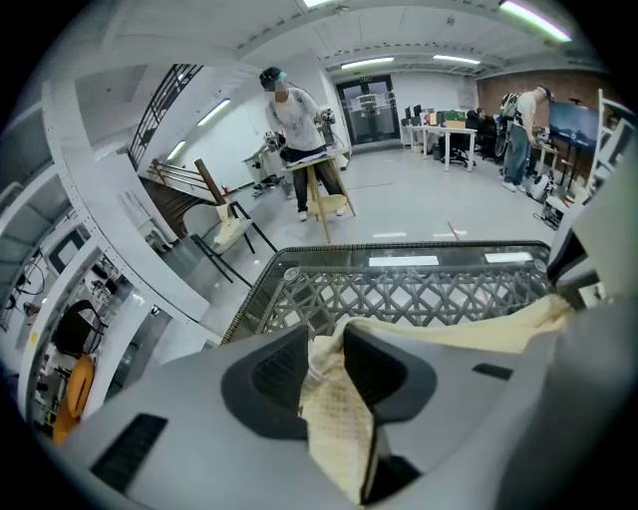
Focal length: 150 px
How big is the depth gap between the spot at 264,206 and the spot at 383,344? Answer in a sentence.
The extra depth of the spot at 264,206 over the spot at 383,344 is 218.1cm.
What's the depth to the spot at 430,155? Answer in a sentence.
Looking through the camera, the spot at 430,155 is about 292.2cm away.
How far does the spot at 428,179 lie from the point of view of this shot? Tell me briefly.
The depth of the spot at 428,179 is 192.5cm.
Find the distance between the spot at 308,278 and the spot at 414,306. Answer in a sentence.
The Euclidean distance from the spot at 308,278 to the spot at 414,306 measures 18.0cm.
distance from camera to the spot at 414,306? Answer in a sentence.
The spot at 414,306 has a depth from the camera of 18.5cm.
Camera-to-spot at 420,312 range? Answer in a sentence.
By my estimate, the spot at 420,312 is 17.6cm from the camera.
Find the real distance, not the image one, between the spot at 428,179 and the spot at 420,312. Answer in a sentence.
From the spot at 428,179 to the spot at 420,312 it is 262.2cm.
